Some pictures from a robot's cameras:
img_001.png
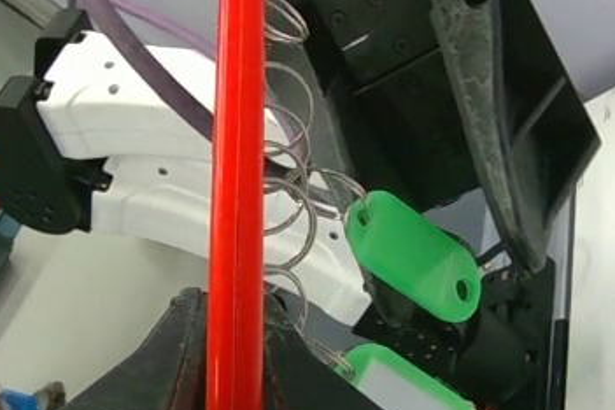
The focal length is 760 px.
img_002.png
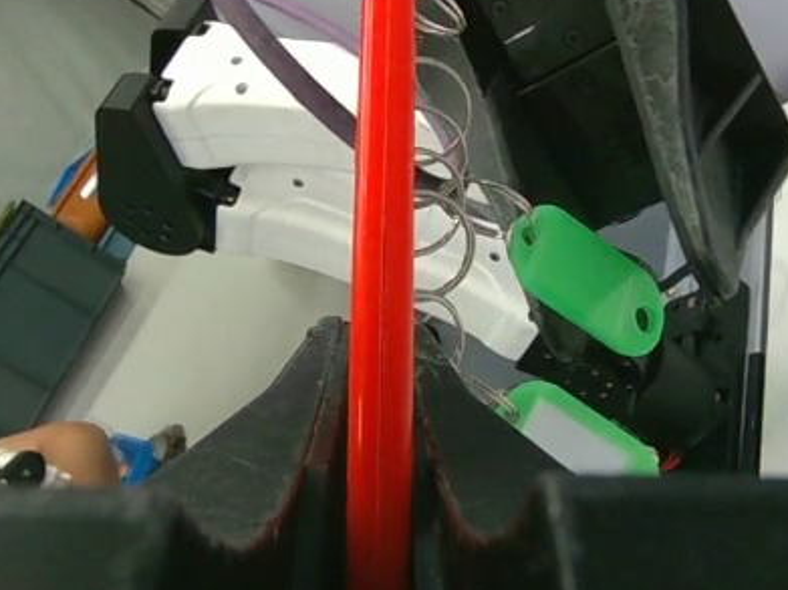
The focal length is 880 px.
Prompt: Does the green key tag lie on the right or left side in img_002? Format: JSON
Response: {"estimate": "right"}

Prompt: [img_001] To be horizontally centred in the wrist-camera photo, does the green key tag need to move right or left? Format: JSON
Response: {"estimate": "left"}

